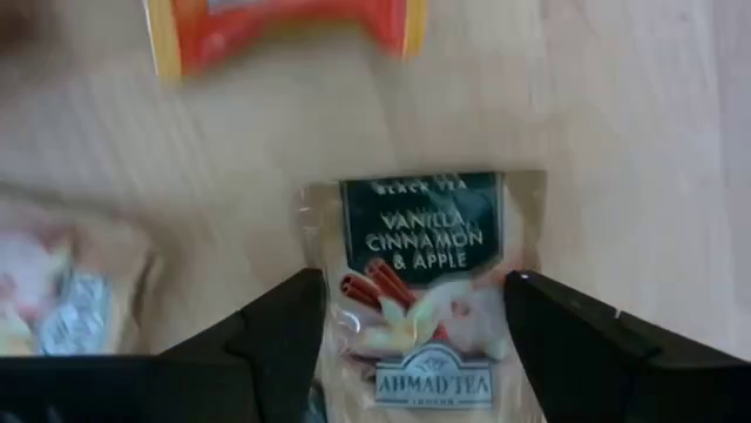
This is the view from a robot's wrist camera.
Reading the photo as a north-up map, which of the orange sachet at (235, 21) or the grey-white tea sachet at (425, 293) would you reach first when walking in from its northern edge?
the orange sachet
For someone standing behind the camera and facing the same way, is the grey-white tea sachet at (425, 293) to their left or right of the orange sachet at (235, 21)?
right
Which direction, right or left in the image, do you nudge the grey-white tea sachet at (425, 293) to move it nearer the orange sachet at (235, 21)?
left
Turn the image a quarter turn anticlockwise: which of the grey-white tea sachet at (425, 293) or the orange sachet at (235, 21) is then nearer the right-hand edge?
the grey-white tea sachet
